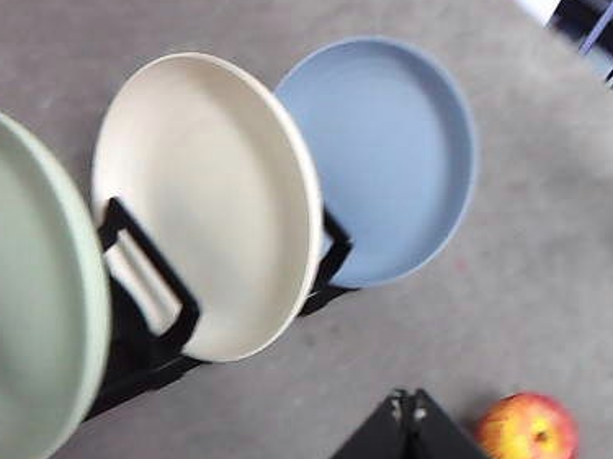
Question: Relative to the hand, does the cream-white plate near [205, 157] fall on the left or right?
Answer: To bring the tool in line with the cream-white plate near [205, 157], nudge it left.

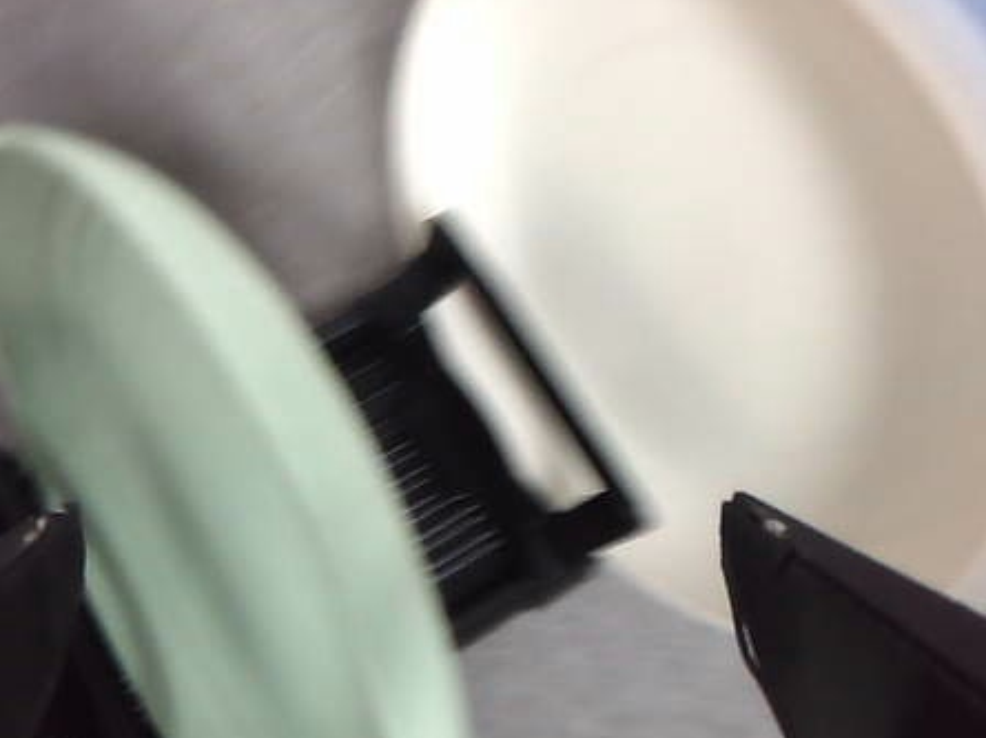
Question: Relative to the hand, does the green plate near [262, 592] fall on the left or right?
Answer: To bring the tool in line with the green plate near [262, 592], nudge it left.

